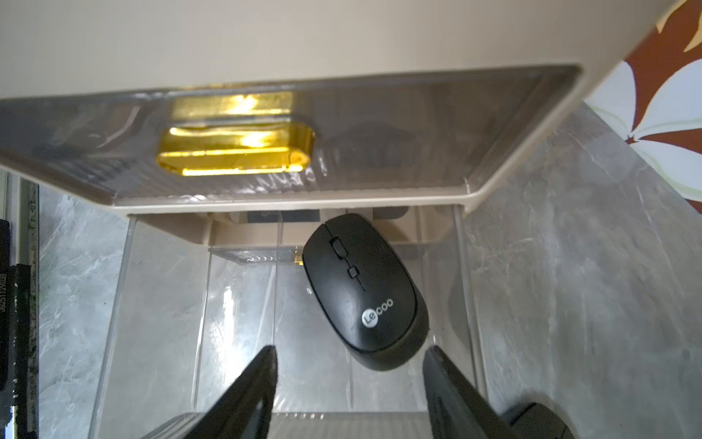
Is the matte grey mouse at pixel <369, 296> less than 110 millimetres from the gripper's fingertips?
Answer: Yes.
